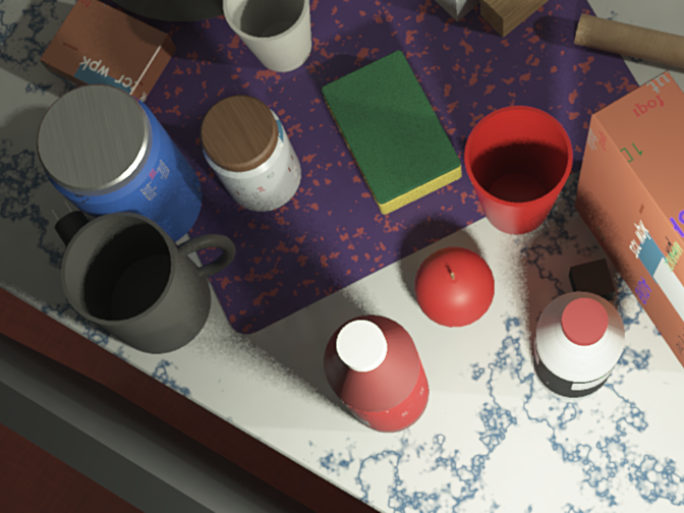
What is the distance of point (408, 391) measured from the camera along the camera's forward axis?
0.81m

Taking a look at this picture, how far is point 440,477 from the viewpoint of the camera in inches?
36.00

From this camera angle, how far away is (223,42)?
40.73 inches

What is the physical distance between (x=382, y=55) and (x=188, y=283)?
0.869 ft

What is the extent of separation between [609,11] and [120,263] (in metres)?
0.46

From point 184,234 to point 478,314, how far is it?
25.3cm

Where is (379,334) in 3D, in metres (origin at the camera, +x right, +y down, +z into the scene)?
(0.023, 0.049, 0.749)

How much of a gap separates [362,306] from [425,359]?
0.07 metres

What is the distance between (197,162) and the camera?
1008 millimetres

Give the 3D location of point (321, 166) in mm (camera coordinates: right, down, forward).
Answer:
(-17, -75, 993)

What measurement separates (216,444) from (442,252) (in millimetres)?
969

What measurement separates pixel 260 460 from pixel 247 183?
0.94m

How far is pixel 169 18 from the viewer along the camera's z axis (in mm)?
1025

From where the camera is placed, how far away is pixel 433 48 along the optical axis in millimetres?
1008

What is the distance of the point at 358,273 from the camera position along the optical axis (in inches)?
37.98

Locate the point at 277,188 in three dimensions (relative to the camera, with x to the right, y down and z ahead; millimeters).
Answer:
(-51, -53, 947)

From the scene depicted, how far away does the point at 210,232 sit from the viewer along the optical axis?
3.248ft

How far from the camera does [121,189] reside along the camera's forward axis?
0.86 metres
